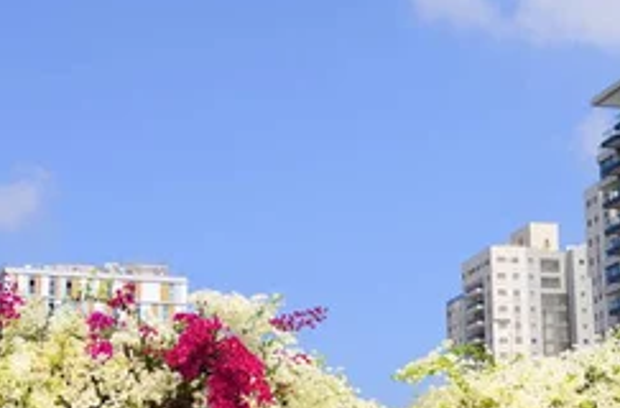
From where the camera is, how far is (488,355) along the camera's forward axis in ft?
53.8

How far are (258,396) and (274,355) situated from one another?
568mm

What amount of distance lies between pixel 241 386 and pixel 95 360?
49.5 inches

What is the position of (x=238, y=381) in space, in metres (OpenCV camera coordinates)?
(-0.59, 1.48, 12.93)

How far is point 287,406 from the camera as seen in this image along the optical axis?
13570 mm

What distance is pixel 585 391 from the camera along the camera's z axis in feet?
51.5

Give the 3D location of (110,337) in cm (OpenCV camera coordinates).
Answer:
(-172, 116, 1355)

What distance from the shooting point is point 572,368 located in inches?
622

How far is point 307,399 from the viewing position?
13.5m

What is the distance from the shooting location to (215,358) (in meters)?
13.0

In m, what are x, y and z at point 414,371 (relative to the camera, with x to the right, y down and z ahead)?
(1.06, 1.68, 15.44)

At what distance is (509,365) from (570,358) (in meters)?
0.97

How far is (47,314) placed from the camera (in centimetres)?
1403

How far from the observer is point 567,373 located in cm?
1556

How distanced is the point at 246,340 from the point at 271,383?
52 cm

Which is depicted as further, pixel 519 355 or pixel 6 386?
pixel 519 355

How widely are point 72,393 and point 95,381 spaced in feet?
0.81

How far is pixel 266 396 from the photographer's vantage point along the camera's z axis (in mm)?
13144

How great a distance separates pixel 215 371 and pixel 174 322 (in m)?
0.67

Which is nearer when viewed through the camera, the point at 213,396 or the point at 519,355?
the point at 213,396
